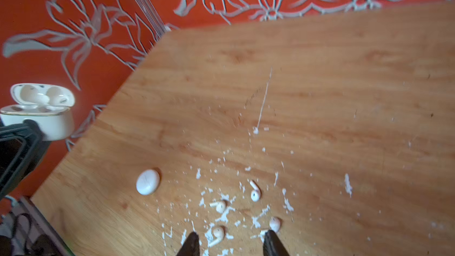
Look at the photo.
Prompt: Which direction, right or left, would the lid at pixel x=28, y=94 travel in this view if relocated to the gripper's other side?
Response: Right.

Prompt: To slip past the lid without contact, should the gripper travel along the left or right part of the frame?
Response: Right.

